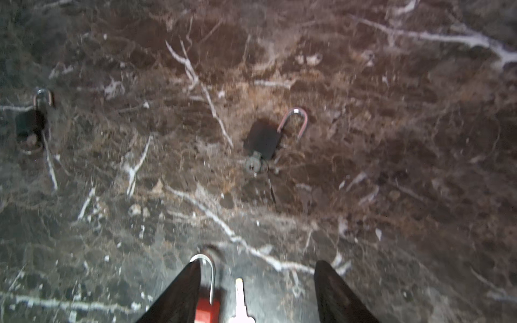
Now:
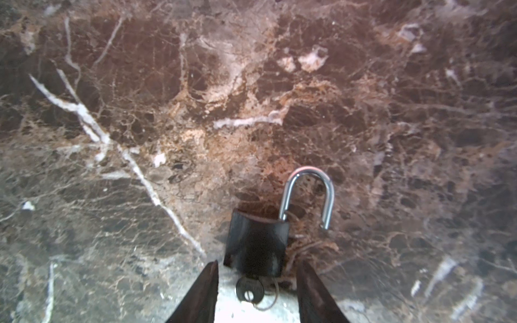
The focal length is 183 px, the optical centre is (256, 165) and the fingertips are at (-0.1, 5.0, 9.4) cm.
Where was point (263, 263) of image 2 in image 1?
[264, 146]
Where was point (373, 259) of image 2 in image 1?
[322, 165]
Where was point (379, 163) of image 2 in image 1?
[336, 117]
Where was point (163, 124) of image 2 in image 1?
[227, 77]
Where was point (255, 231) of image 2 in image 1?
[263, 130]
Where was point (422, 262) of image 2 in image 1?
[348, 172]
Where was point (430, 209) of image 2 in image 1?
[359, 145]
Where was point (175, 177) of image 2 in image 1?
[227, 104]
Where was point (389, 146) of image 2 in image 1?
[343, 109]
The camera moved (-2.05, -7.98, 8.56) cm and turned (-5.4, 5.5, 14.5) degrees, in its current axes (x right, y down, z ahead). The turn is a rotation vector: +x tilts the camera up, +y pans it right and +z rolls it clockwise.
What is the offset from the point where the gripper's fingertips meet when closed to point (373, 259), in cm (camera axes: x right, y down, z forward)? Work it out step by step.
Match in image 1: (322, 165)
Lens distortion: small
Corrected for the turn = (322, 165) rotated by (5.4, -5.5, -14.5) degrees = (299, 134)
Disparity in y = 134 − 259 = -125 px
Pixels from centre = 134 − 165 = -31 px
Depth = (focal length × move down − pixels from centre × move ahead) / disparity = (183 × (-7.98) − (-31) × 8.56) / (-125) = (-1460.34 − (-265.36)) / (-125) = -1194.98 / (-125) = 9.6 cm
Right of the camera ≈ 6.2 cm
Down from the camera ≈ 4.6 cm
From the fingertips = (right, down, depth) − fingertips = (6.2, 4.6, 9.6) − (-0.1, 5.0, 9.4) = (6.3, -0.4, 0.2) cm
Would the fingertips close on that exact spot? no
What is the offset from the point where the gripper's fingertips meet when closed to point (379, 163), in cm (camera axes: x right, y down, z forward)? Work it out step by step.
Match in image 1: (336, 117)
Lens distortion: small
Corrected for the turn = (336, 117) rotated by (5.4, -5.5, -14.5) degrees = (302, 84)
Disparity in y = 84 − 163 = -79 px
Pixels from centre = 84 − 165 = -81 px
Depth = (focal length × move down − pixels from centre × move ahead) / disparity = (183 × (-7.98) − (-81) × 8.56) / (-79) = (-1460.34 − (-693.36)) / (-79) = -766.98 / (-79) = 9.7 cm
Right of the camera = (x − centre x) × depth / focal length = (379 − 256) × 9.7 / 183 = 6.5 cm
Down from the camera = (y − centre y) × depth / focal length = (163 − 165) × 9.7 / 183 = -0.1 cm
From the fingertips = (right, down, depth) − fingertips = (6.5, -0.1, 9.7) − (-0.1, 5.0, 9.4) = (6.6, -5.1, 0.3) cm
Would the fingertips close on that exact spot? no
